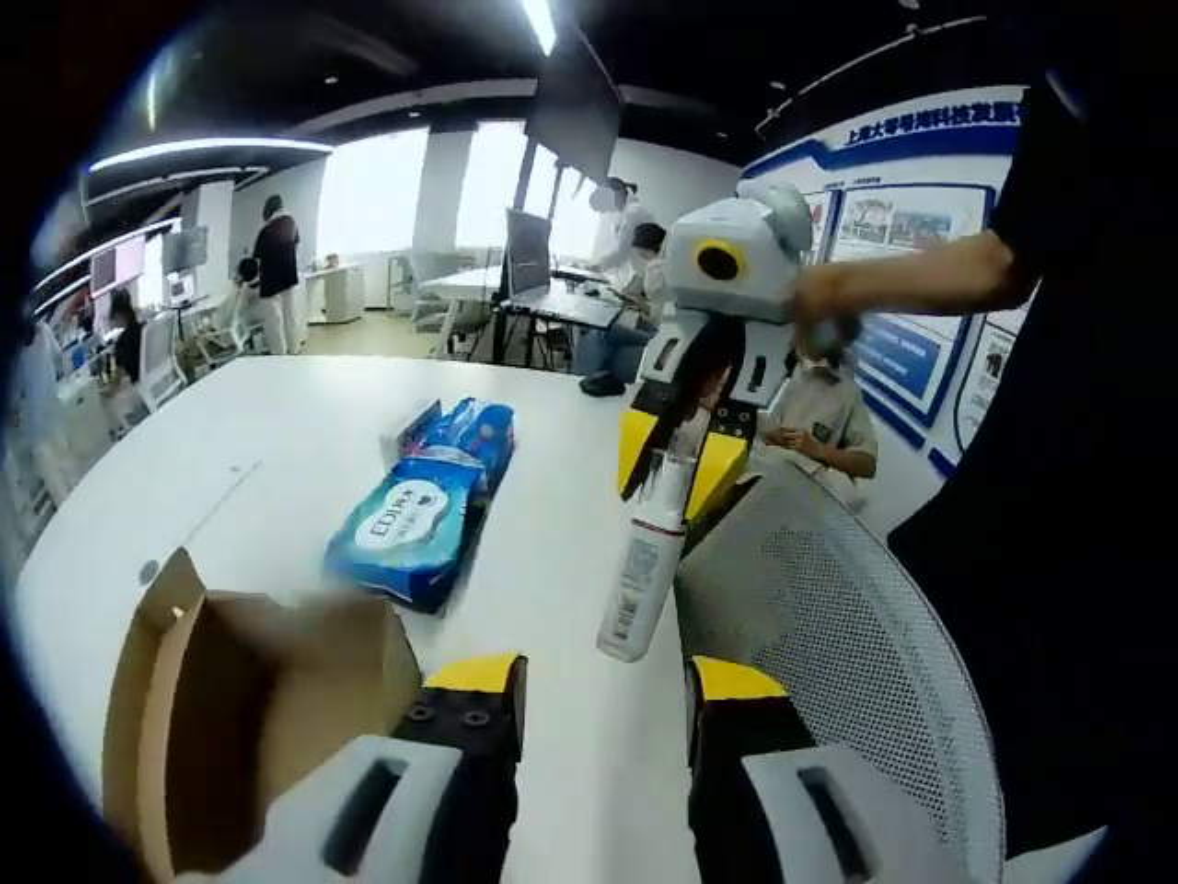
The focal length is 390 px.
line length the brown cardboard shoe box near (x=337, y=676) to the white tube near (x=656, y=525): 25.9cm.
object width the white tube near (x=656, y=525): 2.7cm.
the white tube near (x=656, y=525) camera depth: 19.5cm.
the brown cardboard shoe box near (x=337, y=676) camera depth: 21.1cm.
the blue wipes pack near (x=402, y=542) z-depth: 29.3cm.
